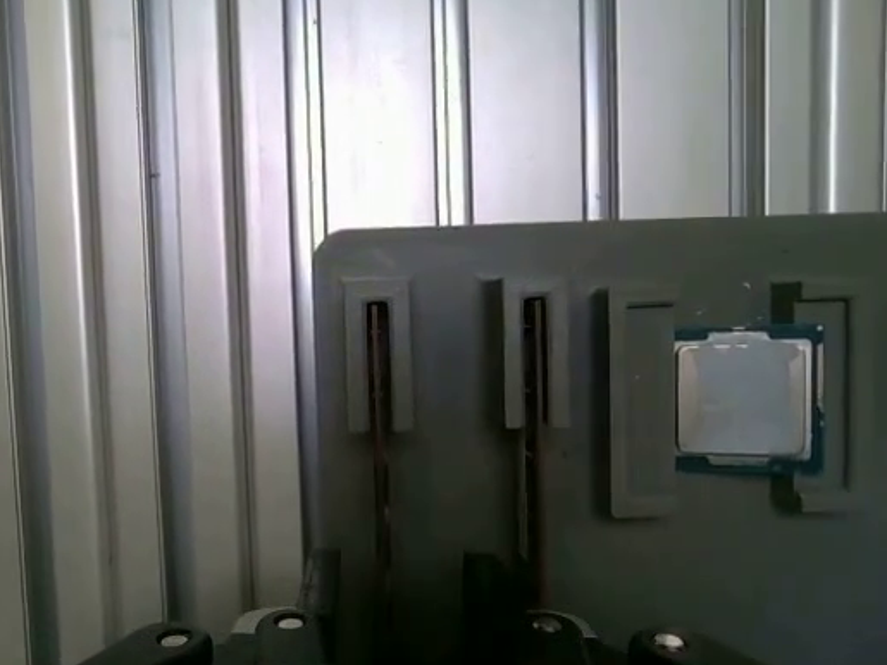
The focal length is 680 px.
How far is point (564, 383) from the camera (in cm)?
15.8
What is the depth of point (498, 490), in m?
0.176
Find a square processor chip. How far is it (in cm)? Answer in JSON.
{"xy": [746, 379], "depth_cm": 16.7}
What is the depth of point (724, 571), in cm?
17.8
